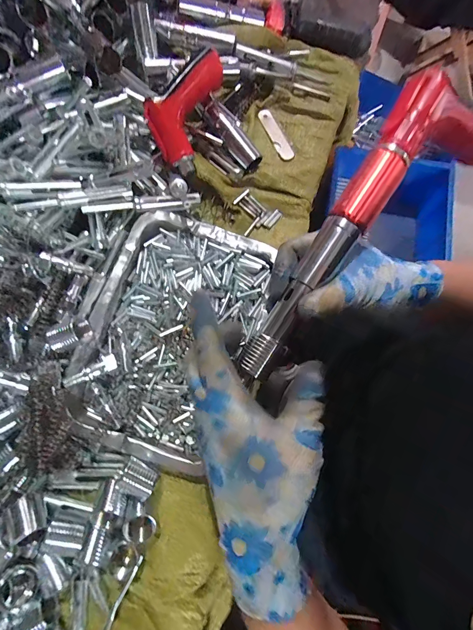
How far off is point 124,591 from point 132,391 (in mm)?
180

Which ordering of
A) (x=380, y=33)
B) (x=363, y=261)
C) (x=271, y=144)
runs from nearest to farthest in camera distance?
1. (x=363, y=261)
2. (x=271, y=144)
3. (x=380, y=33)

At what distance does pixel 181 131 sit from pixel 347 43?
0.294m

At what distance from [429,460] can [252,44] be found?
58.2 cm

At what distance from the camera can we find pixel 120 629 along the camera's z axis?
278mm

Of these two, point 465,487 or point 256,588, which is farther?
point 465,487

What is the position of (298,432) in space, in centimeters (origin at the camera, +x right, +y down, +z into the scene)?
(3.9, 7.5, 19.7)

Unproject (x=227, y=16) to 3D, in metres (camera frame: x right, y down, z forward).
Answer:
(-0.013, -0.408, 0.425)

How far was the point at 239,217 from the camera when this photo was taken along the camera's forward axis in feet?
1.280

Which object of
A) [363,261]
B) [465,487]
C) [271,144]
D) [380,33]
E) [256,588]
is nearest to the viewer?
[256,588]

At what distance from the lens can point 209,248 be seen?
367 millimetres

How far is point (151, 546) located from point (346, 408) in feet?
0.874

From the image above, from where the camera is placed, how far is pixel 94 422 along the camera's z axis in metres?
0.315

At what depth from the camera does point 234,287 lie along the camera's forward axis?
0.354 metres

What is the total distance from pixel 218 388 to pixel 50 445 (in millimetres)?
198

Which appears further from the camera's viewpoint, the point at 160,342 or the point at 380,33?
the point at 380,33

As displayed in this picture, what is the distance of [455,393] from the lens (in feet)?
1.190

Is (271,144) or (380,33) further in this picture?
(380,33)

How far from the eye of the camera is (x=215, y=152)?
398mm

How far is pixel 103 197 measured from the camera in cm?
34.7

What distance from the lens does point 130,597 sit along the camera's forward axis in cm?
28.9

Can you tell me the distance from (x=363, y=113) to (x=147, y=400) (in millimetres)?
1216

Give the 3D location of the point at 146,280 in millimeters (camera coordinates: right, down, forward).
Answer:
(-101, -39, 351)
